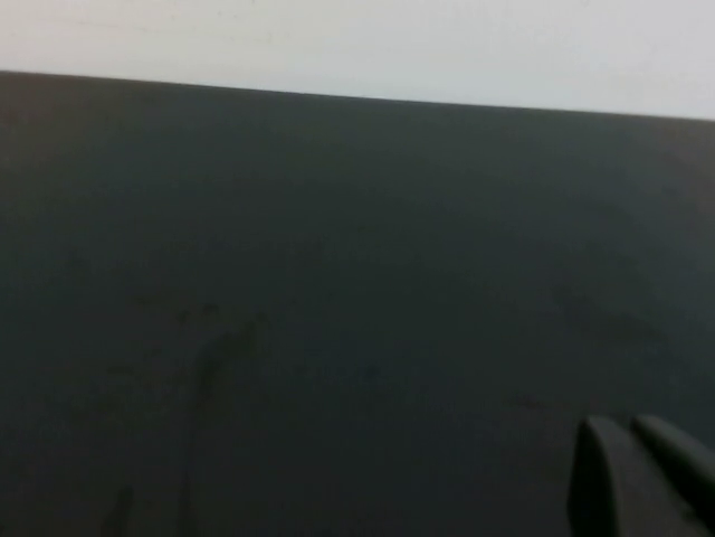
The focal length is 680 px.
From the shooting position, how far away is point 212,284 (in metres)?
0.413

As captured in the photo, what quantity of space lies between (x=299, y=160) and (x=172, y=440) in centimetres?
28.0

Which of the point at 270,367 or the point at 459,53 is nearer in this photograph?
the point at 270,367

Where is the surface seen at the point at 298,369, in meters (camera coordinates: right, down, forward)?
(-0.031, 0.048, 0.372)

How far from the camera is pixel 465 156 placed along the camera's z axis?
586 millimetres

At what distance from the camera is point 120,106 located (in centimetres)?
56.4

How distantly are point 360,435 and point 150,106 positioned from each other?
1.195ft

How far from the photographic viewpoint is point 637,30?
25.19 inches

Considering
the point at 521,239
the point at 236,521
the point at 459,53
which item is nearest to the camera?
the point at 236,521

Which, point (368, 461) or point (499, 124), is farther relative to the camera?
point (499, 124)

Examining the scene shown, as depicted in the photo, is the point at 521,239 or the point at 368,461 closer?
the point at 368,461

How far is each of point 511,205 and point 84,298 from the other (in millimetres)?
322

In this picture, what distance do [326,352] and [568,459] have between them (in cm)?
14.0

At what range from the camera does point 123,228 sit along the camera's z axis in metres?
0.442

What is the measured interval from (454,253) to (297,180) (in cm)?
13.4

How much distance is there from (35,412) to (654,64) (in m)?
0.619

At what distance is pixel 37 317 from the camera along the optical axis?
37.3 centimetres

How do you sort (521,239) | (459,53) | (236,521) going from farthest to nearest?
(459,53) > (521,239) > (236,521)

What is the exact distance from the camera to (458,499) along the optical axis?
32.4 centimetres

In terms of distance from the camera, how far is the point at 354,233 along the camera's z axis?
0.478 m

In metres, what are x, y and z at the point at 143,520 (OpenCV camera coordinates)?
(-0.091, 0.103, 0.295)

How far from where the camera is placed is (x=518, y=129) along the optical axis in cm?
64.1

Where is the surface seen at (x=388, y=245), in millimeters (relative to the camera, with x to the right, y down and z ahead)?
(23, -26, 473)
